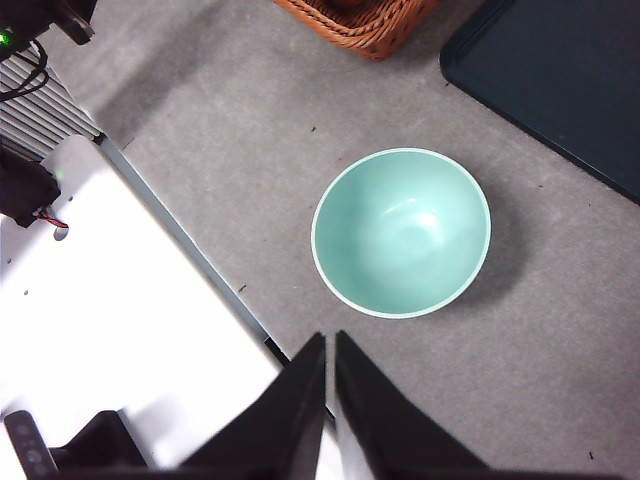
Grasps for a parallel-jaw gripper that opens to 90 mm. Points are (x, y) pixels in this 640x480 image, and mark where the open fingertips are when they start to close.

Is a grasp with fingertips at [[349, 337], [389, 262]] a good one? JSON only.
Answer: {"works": true}

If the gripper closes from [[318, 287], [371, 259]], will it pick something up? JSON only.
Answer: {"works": true}

